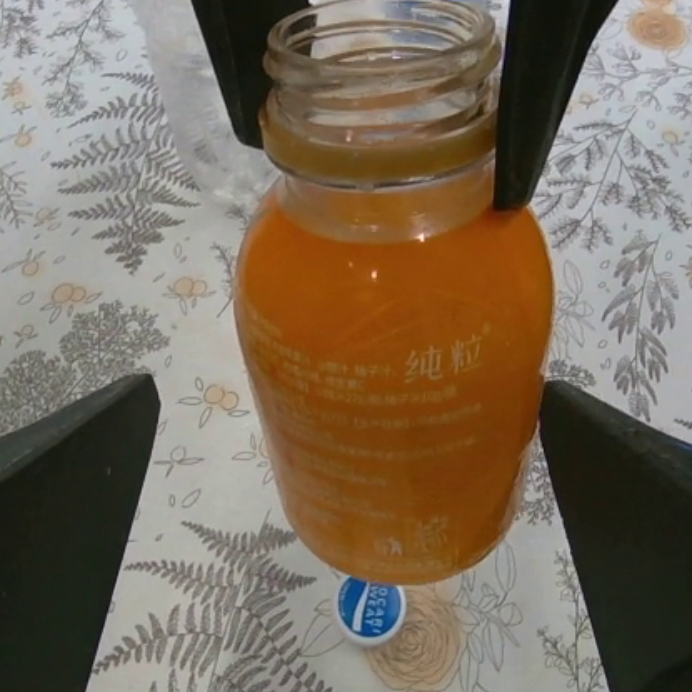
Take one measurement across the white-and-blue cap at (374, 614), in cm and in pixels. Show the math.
True size ≈ 2.6 cm
Opposite edges: (337, 607), (404, 621)
Apparent size = √((404 - 337)² + (621 - 607)²) = 68 px
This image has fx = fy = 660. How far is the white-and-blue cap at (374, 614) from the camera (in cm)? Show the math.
Depth = focal length · true size / apparent size = 660 · 2.6 / 68 = 25.2 cm
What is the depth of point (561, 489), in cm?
13.5
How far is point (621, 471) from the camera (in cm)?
10.8
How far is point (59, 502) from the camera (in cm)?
10.1
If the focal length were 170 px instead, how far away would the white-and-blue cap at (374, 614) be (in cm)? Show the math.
Depth = focal length · true size / apparent size = 170 · 2.6 / 68 = 6.5 cm
